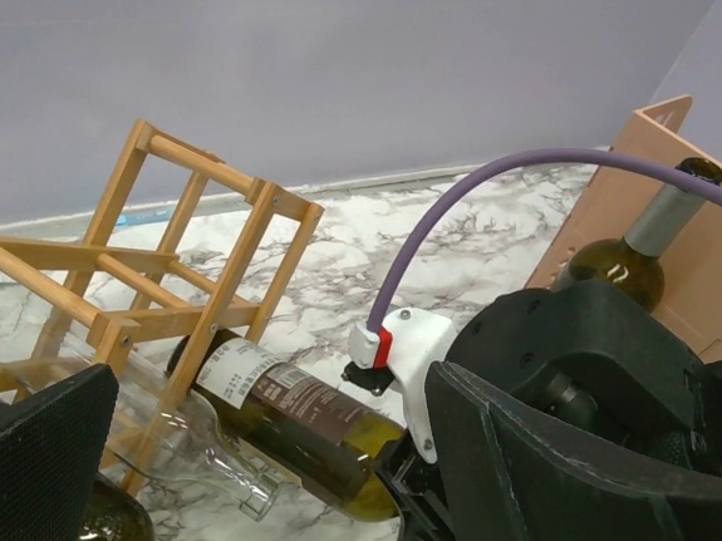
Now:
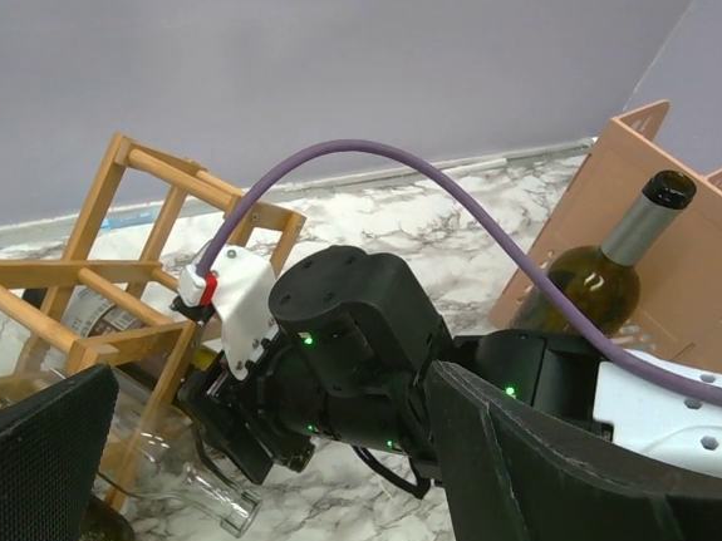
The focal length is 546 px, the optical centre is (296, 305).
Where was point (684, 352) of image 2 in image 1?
[711, 347]
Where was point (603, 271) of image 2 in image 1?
[627, 263]
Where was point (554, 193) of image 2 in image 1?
[570, 199]
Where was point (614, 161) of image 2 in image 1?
[636, 153]
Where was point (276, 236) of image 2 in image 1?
[294, 229]
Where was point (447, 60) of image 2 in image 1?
[465, 64]
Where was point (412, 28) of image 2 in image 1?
[430, 30]
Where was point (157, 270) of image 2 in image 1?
[174, 262]
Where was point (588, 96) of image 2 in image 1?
[604, 103]
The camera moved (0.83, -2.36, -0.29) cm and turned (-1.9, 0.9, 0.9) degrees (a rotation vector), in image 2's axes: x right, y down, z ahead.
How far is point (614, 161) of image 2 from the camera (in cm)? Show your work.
Same point in image 1: (636, 153)
Lens distortion: small
With the camera's turn undone = (636, 153) rotated by (1.9, -0.9, -0.9) degrees = (625, 130)
Parallax in y = 130 - 161 = -31 px
Pixels from centre = 130 - 305 = -175 px
Depth = (focal length * move down - pixels from centre * move ahead) / parallax = (546 * (-2.36) - (-175) * (-0.29)) / (-31) = (-1288.56 - 50.75) / (-31) = -1339.31 / (-31) = 43.2 cm
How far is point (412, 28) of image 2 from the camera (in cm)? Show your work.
Same point in image 1: (430, 30)
Lens distortion: small
With the camera's turn undone = (430, 30) rotated by (1.9, -0.9, -0.9) degrees = (419, 6)
Parallax in y = 6 - 28 = -22 px
Pixels from centre = 6 - 305 = -299 px
Depth = (focal length * move down - pixels from centre * move ahead) / parallax = (546 * (-2.36) - (-299) * (-0.29)) / (-22) = (-1288.56 - 86.71) / (-22) = -1375.27 / (-22) = 62.5 cm
